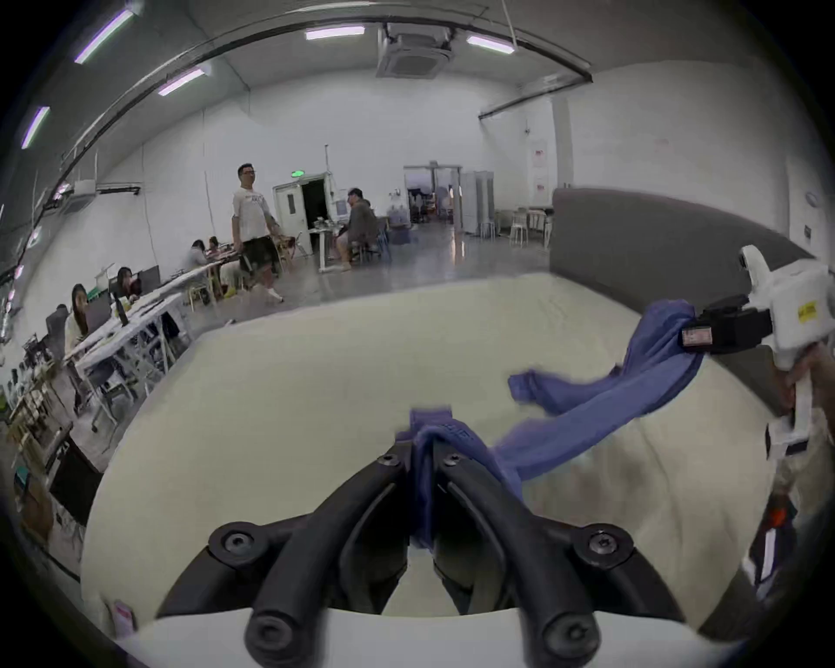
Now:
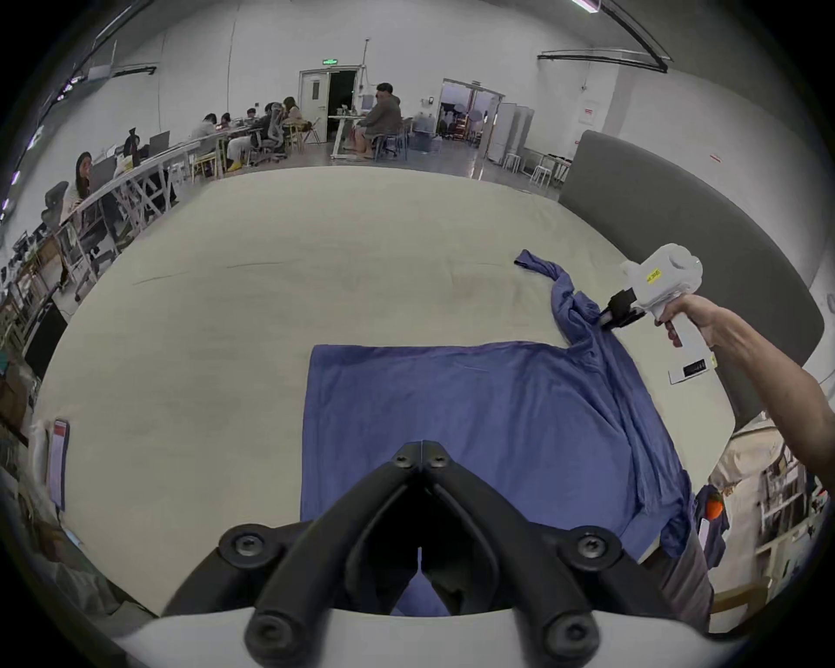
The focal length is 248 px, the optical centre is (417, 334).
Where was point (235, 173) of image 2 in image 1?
[230, 302]
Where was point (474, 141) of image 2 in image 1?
[447, 218]
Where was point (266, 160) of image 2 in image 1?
[259, 282]
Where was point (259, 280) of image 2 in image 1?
[277, 509]
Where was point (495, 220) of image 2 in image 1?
[499, 345]
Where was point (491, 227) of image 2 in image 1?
[497, 361]
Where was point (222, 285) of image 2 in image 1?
[242, 513]
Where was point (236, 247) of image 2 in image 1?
[241, 454]
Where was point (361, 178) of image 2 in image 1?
[350, 321]
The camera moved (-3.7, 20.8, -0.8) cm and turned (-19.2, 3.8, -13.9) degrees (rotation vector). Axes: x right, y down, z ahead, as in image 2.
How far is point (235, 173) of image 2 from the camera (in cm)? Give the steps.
In image 1: (230, 302)
Lens distortion: too large to triangulate
Estimated depth ≈ 274.2 cm
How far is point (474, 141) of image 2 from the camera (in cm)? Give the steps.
In image 1: (447, 218)
Lens distortion: too large to triangulate
Estimated depth ≈ 618.4 cm
